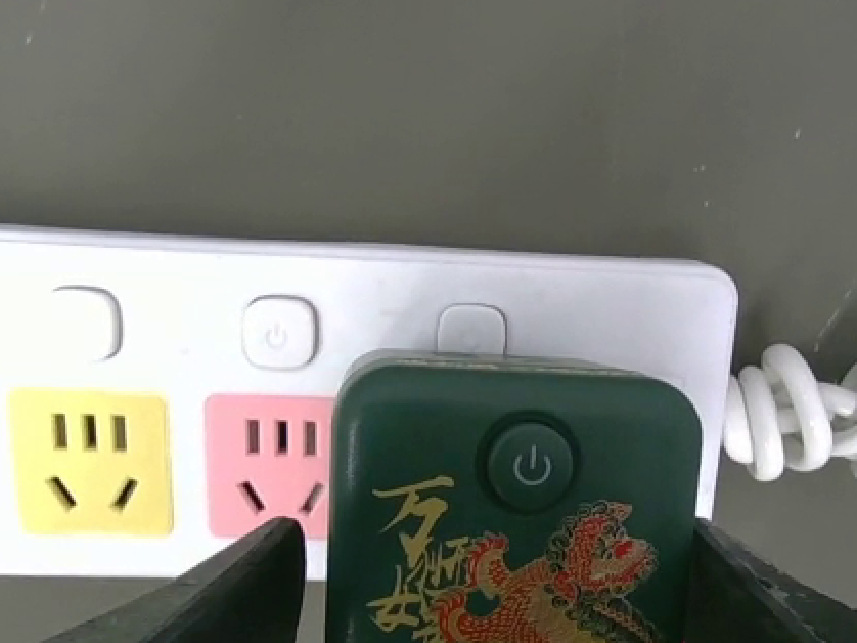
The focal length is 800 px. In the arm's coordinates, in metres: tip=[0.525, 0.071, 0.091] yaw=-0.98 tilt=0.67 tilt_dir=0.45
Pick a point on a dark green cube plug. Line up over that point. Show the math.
Dark green cube plug: pixel (512, 531)
Going straight down, the gripper lands at: (489, 535)
Gap right in the image: about 0.001 m
Gap up in the image: about 0.009 m
Image right, in the arm's axes = (cos(yaw), sin(yaw)) = (cos(-0.98), sin(-0.98)) = (0.557, -0.830)
Image up, in the arm's axes = (-sin(yaw), cos(yaw)) = (0.830, 0.557)
Move = gap right * image right + gap up * image up = 0.001 * (0.557, -0.830) + 0.009 * (0.830, 0.557) = (0.008, 0.004) m
New position = tip + move = (0.525, 0.071) + (0.008, 0.004) = (0.533, 0.075) m
Length of the move = sqrt(0.008^2 + 0.004^2) = 0.009 m
Lined up to begin with (within 0.02 m)? 0.009 < 0.02, so yes
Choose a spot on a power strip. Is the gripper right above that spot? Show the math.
Power strip: pixel (88, 404)
Going straight down, the gripper lands at: (489, 535)
Gap right in the image: about -0.082 m
Gap up in the image: about 0.019 m
Image right, in the arm's axes = (cos(yaw), sin(yaw)) = (cos(-0.98), sin(-0.98)) = (0.557, -0.830)
Image up, in the arm's axes = (-sin(yaw), cos(yaw)) = (0.830, 0.557)
Move = gap right * image right + gap up * image up = -0.082 * (0.557, -0.830) + 0.019 * (0.830, 0.557) = (-0.030, 0.079) m
New position = tip + move = (0.525, 0.071) + (-0.030, 0.079) = (0.495, 0.150) m
Length of the move = sqrt((-0.030)^2 + 0.079^2) = 0.085 m
Lined up (within 0.02 m)? 0.085 >= 0.02, so no
